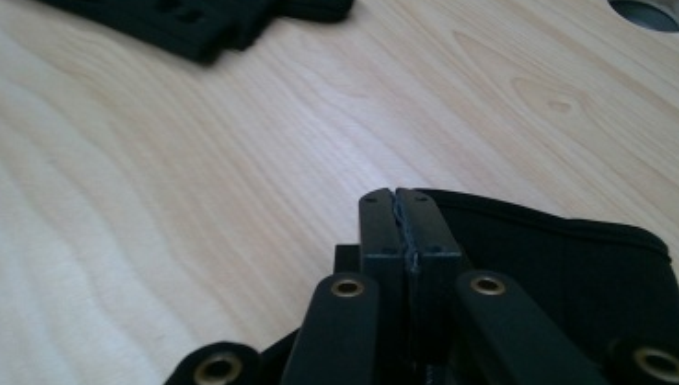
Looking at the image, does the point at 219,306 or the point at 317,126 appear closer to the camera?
the point at 219,306

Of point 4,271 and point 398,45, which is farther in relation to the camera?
point 398,45

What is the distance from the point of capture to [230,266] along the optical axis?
0.144 m

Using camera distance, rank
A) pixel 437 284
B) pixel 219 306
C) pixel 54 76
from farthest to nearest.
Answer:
pixel 54 76, pixel 219 306, pixel 437 284

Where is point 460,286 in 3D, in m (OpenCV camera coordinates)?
(0.021, 0.016, 0.068)

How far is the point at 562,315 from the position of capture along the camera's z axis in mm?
112

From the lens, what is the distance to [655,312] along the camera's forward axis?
0.112 meters

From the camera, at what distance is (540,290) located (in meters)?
0.119

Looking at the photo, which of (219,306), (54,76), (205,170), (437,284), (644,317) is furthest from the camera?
(54,76)

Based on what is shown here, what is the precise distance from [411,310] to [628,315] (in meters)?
0.080

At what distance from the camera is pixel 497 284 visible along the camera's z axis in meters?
0.068

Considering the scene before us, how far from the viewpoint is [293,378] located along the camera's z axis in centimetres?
5.1

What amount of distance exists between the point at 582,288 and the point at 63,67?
238mm

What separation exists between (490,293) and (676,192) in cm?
13.9

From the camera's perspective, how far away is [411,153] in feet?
0.538

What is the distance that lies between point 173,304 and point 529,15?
0.691 feet

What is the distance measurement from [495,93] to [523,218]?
0.221 ft

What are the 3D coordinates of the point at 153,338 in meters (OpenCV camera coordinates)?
(-0.060, 0.047, 0.133)

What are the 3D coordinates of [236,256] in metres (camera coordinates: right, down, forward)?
(-0.037, 0.023, 0.145)

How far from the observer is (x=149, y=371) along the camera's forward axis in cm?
12.8

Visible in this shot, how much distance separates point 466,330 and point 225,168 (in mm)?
125

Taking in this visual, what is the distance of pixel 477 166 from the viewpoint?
0.525 feet

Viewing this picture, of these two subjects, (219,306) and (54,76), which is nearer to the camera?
(219,306)
